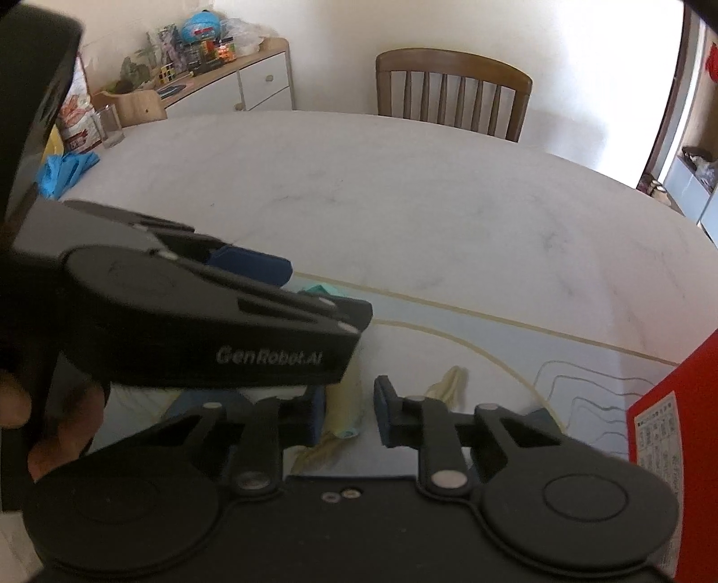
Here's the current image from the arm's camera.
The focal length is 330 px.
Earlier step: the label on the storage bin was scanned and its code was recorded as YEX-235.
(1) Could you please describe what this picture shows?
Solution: Black grippers, one of them marked GenRobot.AI, are working around a pale yellow object on a mat on a white marble-patterned table, with a wooden chair and a cabinet in the background.
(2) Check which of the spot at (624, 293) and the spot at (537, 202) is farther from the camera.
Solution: the spot at (537, 202)
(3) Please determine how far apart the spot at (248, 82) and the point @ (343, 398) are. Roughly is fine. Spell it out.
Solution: thirty-six inches
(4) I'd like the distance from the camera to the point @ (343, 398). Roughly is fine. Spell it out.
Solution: six inches
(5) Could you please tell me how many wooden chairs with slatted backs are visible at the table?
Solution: One chair
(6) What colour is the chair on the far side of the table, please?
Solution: The chair is brown.
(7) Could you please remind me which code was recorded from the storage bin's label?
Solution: YEX-235
